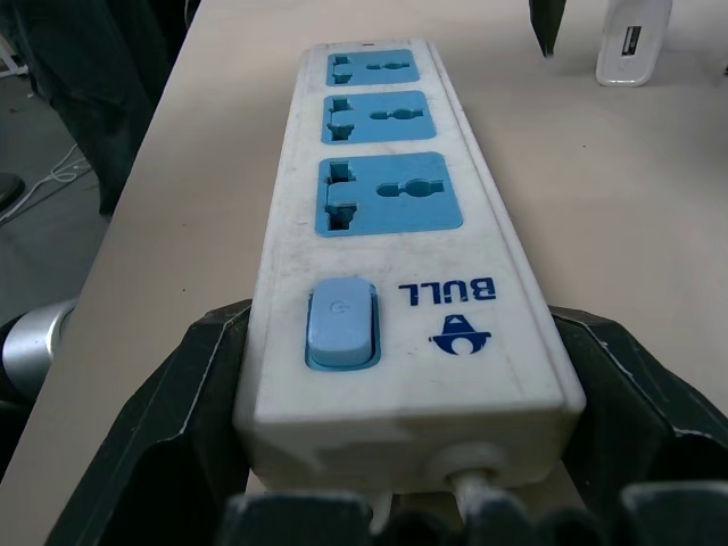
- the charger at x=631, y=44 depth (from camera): 18.2 centimetres.
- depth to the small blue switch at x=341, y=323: 7.1 centimetres.
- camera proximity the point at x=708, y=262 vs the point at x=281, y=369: The point at x=281, y=369.
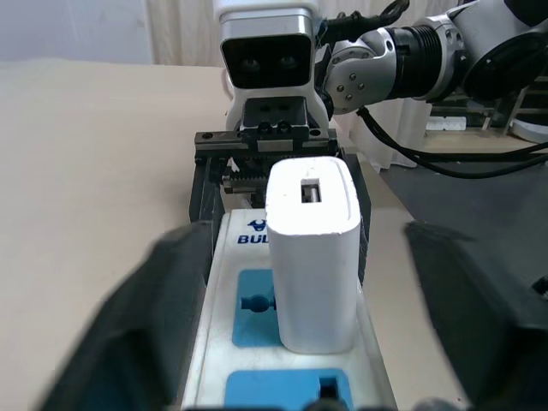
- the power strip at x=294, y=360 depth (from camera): 9.1 centimetres.
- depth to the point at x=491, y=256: 7.0 centimetres.
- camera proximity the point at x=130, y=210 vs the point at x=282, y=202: The point at x=282, y=202.
